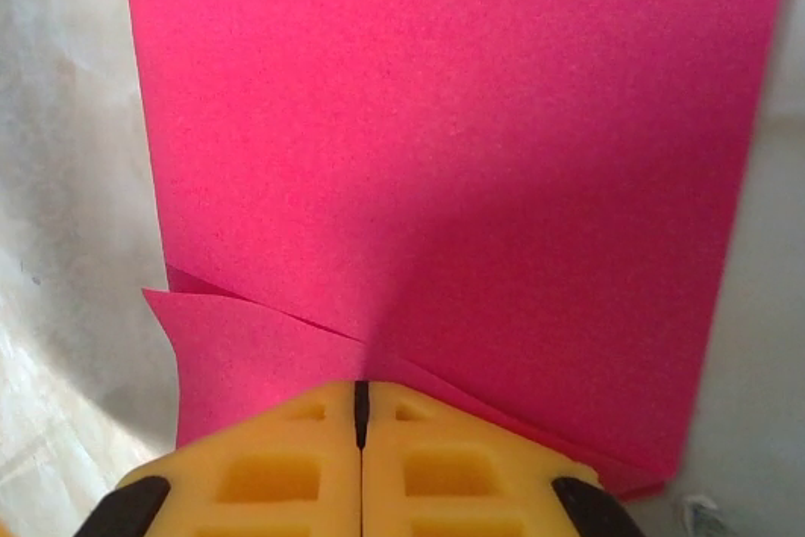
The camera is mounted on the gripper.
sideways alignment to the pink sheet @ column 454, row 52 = 1.1 centimetres right.
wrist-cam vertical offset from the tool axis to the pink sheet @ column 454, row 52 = 5.6 centimetres up.
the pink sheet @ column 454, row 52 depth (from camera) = 7.2 centimetres.
